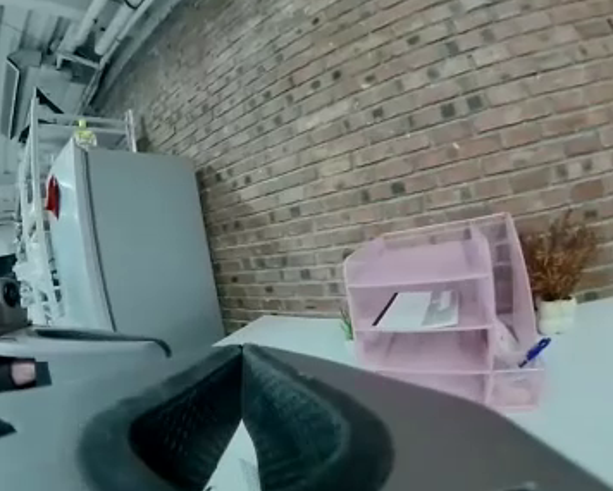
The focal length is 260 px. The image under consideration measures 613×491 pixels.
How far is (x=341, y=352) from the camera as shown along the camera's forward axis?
0.70 meters

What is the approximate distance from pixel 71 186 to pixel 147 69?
1.12 m

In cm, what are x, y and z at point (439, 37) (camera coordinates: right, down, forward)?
(42.4, -58.1, 61.3)

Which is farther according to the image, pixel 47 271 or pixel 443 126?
pixel 47 271

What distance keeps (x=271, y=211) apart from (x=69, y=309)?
2.989ft

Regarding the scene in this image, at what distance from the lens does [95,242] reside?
64.1cm

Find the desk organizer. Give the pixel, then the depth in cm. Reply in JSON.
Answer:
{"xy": [453, 254], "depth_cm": 52.4}

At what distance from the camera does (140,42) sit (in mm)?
1189

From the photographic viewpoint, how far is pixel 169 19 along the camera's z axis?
3.427ft

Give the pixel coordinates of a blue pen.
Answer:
(536, 348)

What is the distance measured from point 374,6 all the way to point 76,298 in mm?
1440

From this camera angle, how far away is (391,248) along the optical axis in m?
0.74

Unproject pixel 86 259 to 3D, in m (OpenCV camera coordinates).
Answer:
(-0.653, 0.059, 0.612)

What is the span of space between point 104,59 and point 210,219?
4.659ft

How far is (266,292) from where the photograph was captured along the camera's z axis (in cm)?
105.6

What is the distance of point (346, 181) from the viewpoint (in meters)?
0.83

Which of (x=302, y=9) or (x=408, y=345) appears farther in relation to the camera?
(x=302, y=9)

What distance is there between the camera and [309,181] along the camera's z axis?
0.89 m

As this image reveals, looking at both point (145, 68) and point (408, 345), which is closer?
point (408, 345)

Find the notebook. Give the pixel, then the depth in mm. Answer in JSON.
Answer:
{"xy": [424, 310], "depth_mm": 479}
